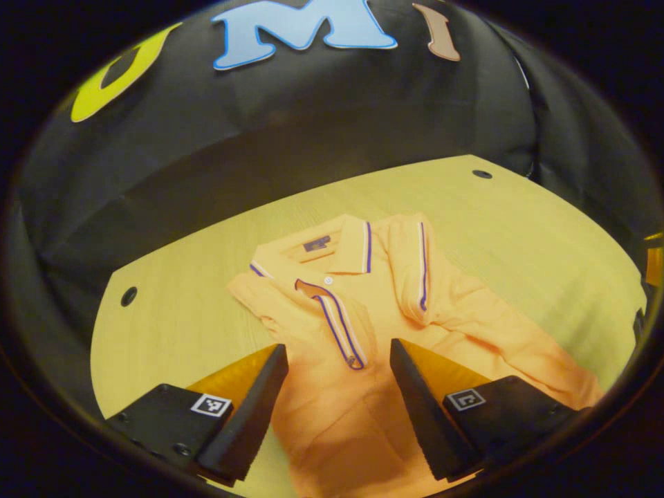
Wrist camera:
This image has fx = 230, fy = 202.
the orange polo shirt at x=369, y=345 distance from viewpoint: 166mm.
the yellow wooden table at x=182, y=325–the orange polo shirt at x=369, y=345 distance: 262mm.
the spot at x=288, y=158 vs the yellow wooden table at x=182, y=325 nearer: The yellow wooden table at x=182, y=325.
